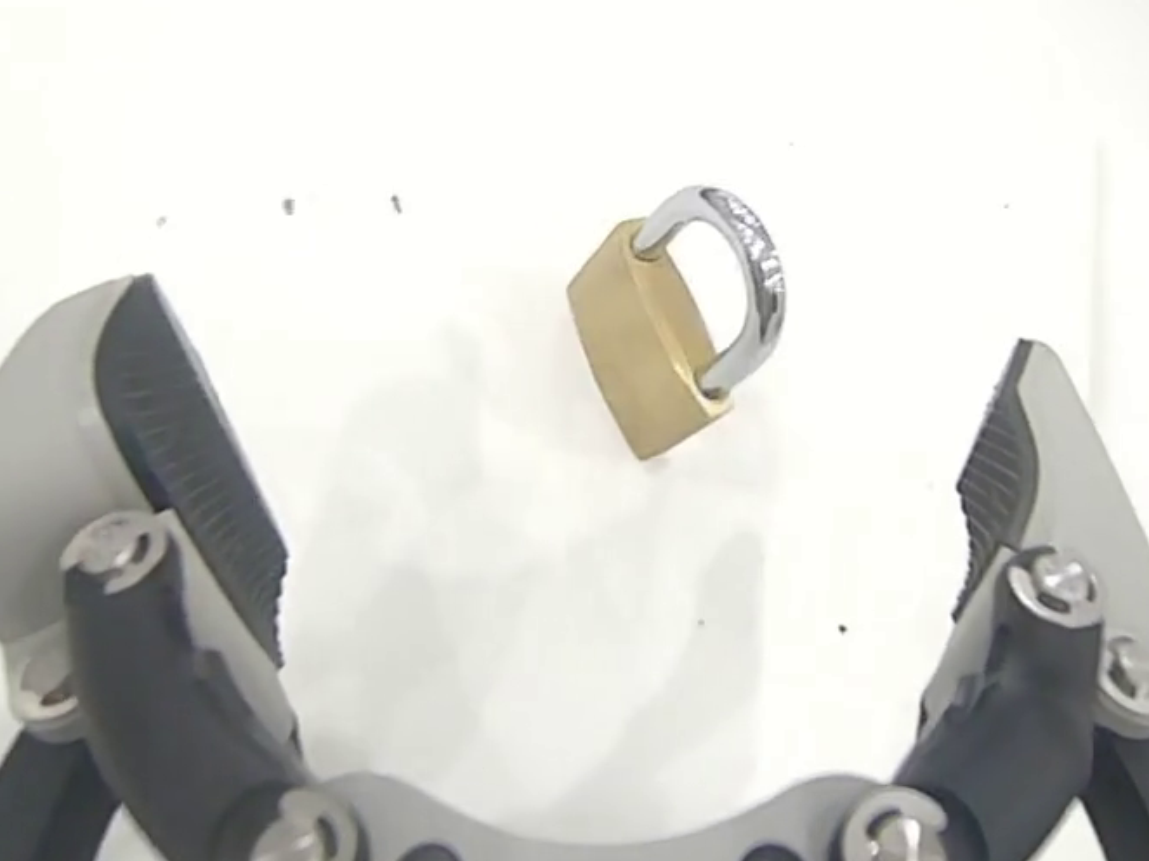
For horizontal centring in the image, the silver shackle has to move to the left.
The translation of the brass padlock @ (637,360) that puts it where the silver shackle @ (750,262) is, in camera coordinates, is 19 mm to the right, 18 mm up and 32 mm back.
